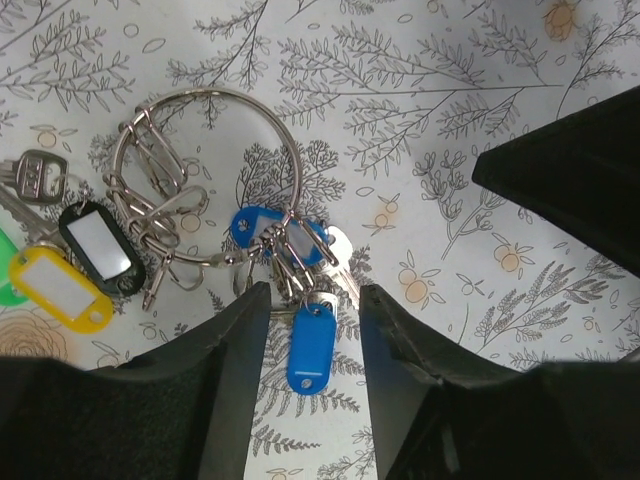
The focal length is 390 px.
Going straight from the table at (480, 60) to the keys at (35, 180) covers 0.23 m.
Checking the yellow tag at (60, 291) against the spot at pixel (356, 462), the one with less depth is the yellow tag at (60, 291).
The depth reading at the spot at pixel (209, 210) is 0.19 m.
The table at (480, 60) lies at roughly 0.20 m from the camera.
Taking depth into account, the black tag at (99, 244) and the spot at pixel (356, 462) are 0.18 m apart.
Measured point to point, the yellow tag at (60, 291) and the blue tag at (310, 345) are 0.12 m apart.
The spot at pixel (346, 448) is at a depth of 0.21 m.
